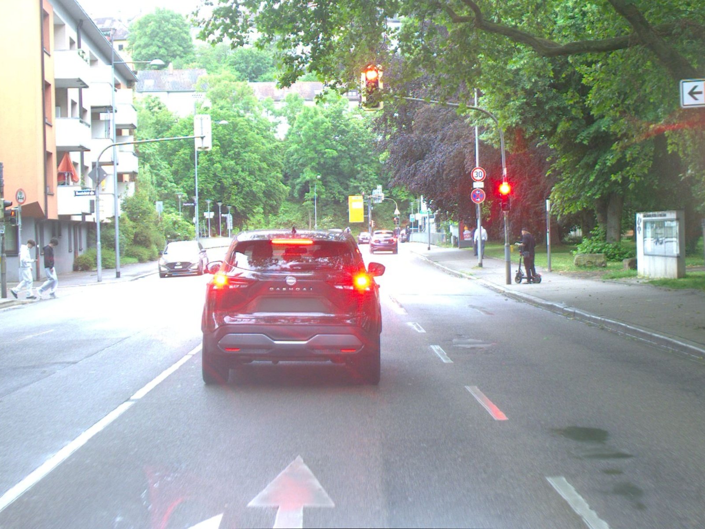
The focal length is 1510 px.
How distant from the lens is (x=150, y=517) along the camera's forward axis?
8.33 m

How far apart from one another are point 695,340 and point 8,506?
45.5 ft

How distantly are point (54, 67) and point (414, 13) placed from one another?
22.0m

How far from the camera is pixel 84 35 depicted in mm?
66945

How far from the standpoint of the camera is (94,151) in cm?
7024

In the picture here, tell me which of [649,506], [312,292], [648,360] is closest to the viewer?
[649,506]

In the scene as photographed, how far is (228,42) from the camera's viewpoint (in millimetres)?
32423

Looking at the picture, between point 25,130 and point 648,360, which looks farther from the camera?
point 25,130

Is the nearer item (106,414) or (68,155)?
(106,414)

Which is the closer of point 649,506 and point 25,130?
point 649,506

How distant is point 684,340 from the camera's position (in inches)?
832

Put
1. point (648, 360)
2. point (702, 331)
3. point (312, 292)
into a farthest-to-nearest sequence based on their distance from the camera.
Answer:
point (702, 331), point (648, 360), point (312, 292)

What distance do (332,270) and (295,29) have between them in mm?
20140

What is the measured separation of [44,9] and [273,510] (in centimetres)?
5017

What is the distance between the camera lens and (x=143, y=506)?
28.7ft

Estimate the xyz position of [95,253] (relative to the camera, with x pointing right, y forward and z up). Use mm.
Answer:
(-11953, 70169, 516)

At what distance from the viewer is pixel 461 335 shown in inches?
931

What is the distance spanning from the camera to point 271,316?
14559 mm

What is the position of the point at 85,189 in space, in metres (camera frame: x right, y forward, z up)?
(-10.99, 62.06, 3.05)

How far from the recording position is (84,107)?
219 ft

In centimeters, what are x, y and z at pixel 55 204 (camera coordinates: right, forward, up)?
(-1126, 5726, 226)

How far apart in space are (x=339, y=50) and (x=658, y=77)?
26.2 feet

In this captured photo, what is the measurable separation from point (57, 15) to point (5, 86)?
5651 millimetres
